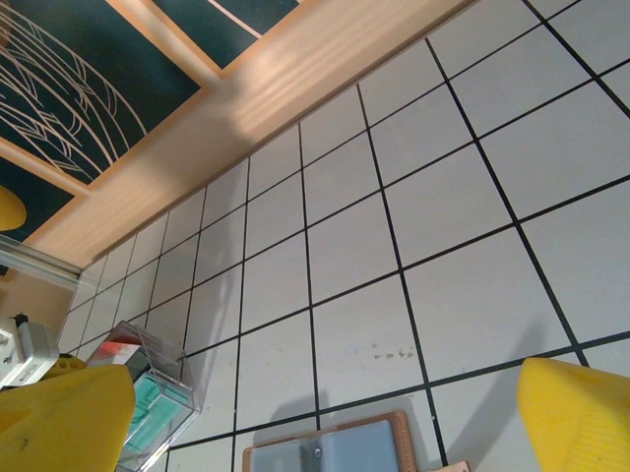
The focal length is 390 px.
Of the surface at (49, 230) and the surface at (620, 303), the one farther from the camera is the surface at (49, 230).
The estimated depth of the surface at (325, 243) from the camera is 41.7 centimetres.
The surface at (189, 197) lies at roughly 68.9 centimetres from the camera.
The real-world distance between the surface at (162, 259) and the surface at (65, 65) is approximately 30.4 centimetres.
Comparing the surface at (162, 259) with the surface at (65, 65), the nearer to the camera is the surface at (65, 65).
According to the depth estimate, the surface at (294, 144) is 54.6 centimetres from the camera.
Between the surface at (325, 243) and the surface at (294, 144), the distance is 19.3 centimetres.
